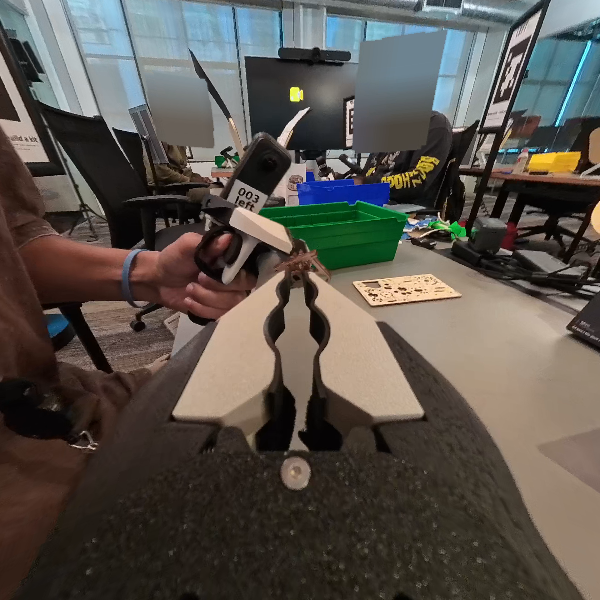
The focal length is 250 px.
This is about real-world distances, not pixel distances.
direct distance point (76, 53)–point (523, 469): 5.77m
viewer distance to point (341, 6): 3.55m
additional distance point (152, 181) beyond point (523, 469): 1.86m
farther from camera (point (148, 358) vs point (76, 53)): point (76, 53)
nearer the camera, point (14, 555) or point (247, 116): point (14, 555)
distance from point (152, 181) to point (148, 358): 1.56m
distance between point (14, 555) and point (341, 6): 5.53m
